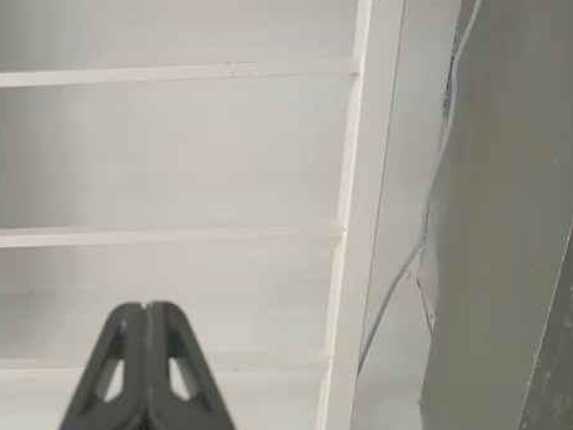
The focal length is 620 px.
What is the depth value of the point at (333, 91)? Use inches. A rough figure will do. ~40 inches
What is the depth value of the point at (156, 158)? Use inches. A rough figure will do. ~39 inches
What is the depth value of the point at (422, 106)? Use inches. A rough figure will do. ~41 inches
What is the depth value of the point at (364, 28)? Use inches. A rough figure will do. ~29 inches
